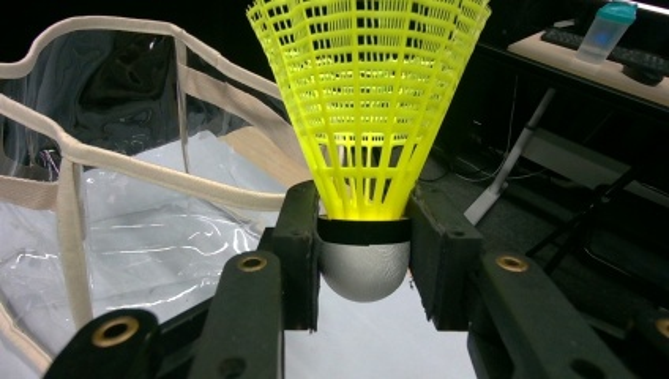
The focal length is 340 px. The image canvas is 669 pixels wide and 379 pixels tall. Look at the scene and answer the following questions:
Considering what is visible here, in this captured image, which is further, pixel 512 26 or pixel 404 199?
pixel 512 26

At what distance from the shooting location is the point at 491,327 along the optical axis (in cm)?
6.7

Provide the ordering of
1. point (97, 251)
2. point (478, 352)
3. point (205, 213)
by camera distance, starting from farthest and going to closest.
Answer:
point (205, 213)
point (97, 251)
point (478, 352)

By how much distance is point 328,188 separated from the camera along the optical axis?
0.304 feet

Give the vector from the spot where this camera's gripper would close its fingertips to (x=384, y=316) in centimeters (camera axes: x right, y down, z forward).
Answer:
(4.3, 12.5, 24.2)

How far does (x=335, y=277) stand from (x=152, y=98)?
0.36 m

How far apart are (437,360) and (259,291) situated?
1.063 ft

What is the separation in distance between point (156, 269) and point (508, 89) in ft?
5.28

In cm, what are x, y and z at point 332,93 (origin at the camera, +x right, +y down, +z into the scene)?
(0.0, -2.3, 8.2)

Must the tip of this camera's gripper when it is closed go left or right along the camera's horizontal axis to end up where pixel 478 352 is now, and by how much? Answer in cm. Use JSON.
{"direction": "right", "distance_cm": 2.0}

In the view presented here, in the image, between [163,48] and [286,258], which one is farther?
[163,48]

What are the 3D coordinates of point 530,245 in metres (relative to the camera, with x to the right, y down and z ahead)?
(0.794, 0.227, 1.374)

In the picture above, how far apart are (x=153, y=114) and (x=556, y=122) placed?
1.47 meters

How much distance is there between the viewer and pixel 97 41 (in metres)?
0.30

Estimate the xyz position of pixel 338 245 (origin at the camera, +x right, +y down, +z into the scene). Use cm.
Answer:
(0.1, 1.4, 8.8)

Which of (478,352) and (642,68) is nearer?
(478,352)

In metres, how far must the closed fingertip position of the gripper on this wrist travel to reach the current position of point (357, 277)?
0.03

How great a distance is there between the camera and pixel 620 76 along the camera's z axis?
88.6 cm

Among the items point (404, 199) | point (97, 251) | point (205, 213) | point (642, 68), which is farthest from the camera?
point (642, 68)

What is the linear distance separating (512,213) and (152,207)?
4.891 feet

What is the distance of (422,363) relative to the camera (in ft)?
1.06

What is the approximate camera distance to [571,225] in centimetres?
100.3

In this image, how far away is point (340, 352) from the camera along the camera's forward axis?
32.0 cm

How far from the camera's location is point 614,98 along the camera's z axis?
74.1 cm

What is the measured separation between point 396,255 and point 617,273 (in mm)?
991

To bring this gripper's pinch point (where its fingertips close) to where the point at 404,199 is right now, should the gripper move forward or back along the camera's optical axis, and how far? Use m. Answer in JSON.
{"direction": "back", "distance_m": 0.019}

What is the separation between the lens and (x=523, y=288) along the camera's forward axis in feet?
0.20
